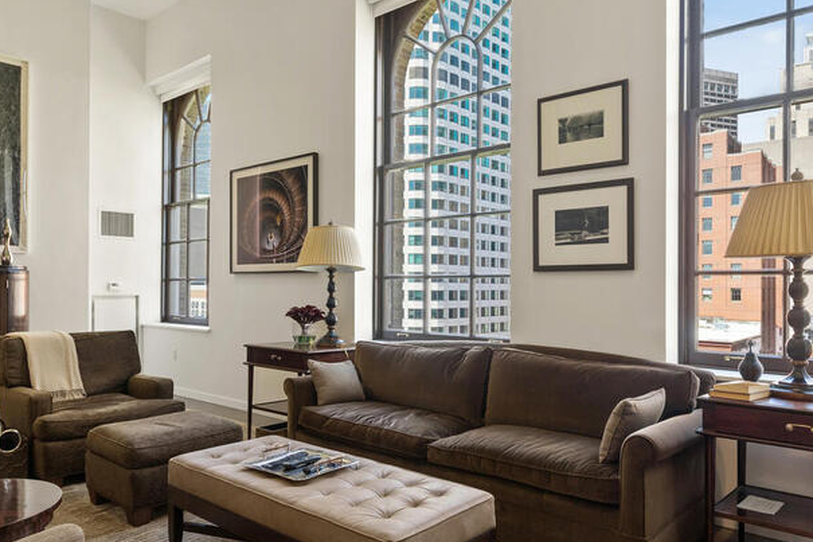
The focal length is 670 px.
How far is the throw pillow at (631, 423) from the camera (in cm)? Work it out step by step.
Opposite edges: (597, 455), (666, 391)
Real size: about 34.8 cm
Size in pixels = sqrt((666 - 597)^2 + (455 - 391)^2) = 94 px
Distance = focal length * real size / size in pixels = 670 * 34.8 / 94 = 248.0 cm
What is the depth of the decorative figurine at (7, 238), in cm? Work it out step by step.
Opposite edges: (6, 217), (6, 265)
Real size: about 38.8 cm
Size in pixels = 265 - 217 = 48 px
Distance = focal length * real size / size in pixels = 670 * 38.8 / 48 = 541.6 cm
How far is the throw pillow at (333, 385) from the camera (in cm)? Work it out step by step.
Opposite edges: (312, 382), (361, 383)
Real size: about 28.1 cm
Size in pixels = sqrt((361 - 312)^2 + (383 - 382)^2) = 49 px
Distance = focal length * real size / size in pixels = 670 * 28.1 / 49 = 384.2 cm
